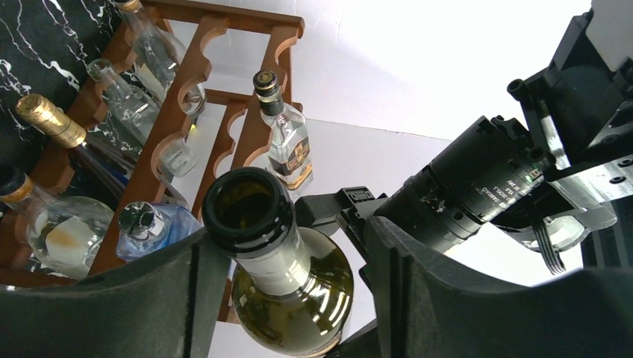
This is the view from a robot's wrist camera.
Which object has the larger distance to the gripper's fingertips, the gold-foil-topped bottle located at 48,119 or the bluish bottle located at 153,227? The gold-foil-topped bottle.
In the photo, does the bluish bottle located at 153,227 lie right or left of the wine bottle located at 250,212? Left.
On screen, must the wine bottle located at 250,212 move down or up to reach the gold-foil-topped bottle located at 48,119? Up.
quick depth q: does the wine bottle located at 250,212 need to go farther from the cam or closer to the cam to get to the gold-foil-topped bottle located at 48,119? Farther.
